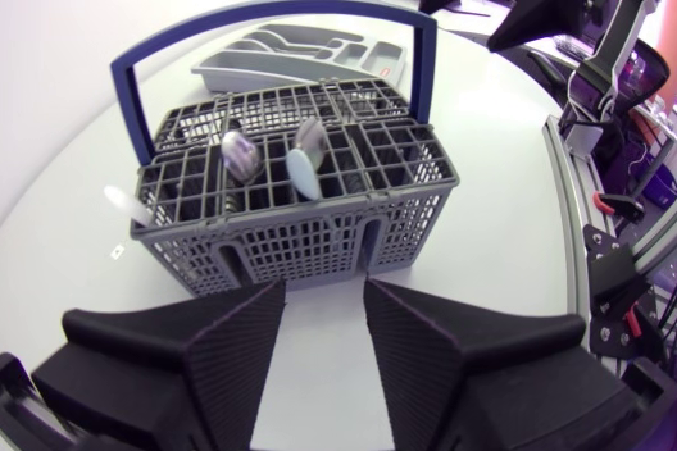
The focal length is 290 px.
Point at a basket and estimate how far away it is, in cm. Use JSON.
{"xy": [235, 236], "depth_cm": 17.6}
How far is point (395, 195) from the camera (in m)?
0.176
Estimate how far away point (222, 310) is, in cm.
6.3
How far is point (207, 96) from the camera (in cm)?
48.2
